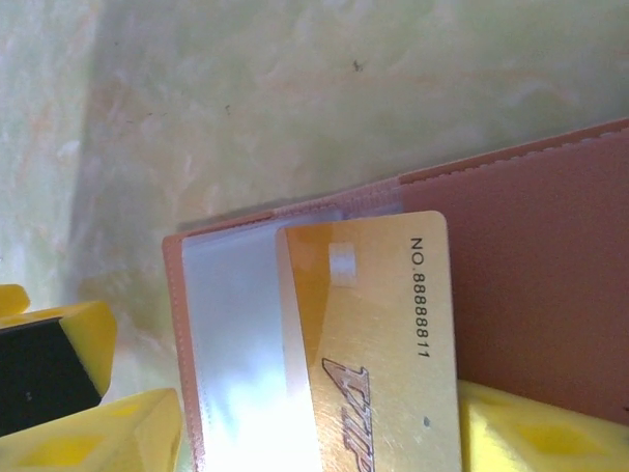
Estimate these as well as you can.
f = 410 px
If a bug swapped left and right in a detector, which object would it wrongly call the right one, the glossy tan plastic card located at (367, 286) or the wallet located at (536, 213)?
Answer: the glossy tan plastic card
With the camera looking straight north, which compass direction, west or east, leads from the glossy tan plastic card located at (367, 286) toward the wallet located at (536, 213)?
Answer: east
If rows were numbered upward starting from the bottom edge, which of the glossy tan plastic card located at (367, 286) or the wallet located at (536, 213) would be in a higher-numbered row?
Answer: the wallet
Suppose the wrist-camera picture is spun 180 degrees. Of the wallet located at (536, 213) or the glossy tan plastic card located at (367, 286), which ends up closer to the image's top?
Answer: the glossy tan plastic card
